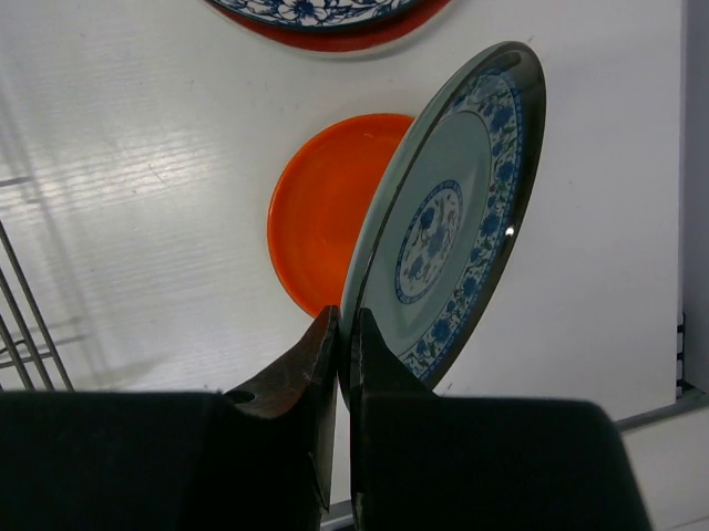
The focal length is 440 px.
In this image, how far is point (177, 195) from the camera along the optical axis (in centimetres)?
28.2

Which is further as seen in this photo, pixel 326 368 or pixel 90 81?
pixel 90 81

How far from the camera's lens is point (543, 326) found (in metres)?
0.357

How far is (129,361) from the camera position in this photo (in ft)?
0.995

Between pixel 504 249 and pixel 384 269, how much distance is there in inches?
4.02

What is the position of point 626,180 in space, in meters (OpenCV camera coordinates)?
(0.205, -0.064, 0.337)

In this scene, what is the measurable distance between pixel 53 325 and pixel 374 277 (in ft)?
0.822

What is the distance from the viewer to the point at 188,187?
28.2 centimetres

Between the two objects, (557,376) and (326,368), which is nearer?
(326,368)

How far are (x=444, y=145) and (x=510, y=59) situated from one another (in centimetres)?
4.0

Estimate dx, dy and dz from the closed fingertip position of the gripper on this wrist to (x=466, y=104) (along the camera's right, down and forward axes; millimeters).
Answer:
(44, -78, 13)

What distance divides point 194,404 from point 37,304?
0.321 meters

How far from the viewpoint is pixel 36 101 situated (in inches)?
10.03

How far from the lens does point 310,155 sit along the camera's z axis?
285mm

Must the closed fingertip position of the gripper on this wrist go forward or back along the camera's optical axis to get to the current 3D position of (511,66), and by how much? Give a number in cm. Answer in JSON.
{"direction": "forward", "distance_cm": 2.0}

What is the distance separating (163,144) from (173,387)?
171 millimetres

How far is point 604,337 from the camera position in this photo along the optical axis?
0.371 m

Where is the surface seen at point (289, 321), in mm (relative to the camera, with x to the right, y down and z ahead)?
(-54, 43, 317)

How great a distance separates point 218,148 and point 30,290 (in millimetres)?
153

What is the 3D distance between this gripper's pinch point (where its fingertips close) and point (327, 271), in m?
0.162

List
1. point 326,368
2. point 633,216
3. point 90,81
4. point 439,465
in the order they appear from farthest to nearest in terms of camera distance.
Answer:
point 633,216, point 90,81, point 326,368, point 439,465

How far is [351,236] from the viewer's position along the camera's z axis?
307 mm

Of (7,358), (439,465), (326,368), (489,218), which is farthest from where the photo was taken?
(7,358)

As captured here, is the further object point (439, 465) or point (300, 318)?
point (300, 318)

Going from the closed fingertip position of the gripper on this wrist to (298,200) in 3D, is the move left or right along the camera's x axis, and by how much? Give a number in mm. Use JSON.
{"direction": "left", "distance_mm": 38}

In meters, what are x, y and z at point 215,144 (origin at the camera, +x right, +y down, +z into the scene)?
(-0.096, -0.076, 0.278)

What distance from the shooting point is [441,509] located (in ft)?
0.095
